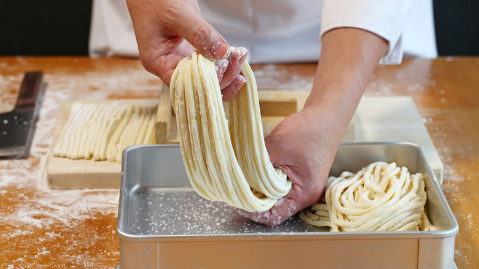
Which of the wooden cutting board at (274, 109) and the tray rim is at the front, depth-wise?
the tray rim

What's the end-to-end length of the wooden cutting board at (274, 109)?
approx. 424 millimetres

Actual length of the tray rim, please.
approx. 269 millimetres

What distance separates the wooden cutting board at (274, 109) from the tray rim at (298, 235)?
approx. 279 millimetres

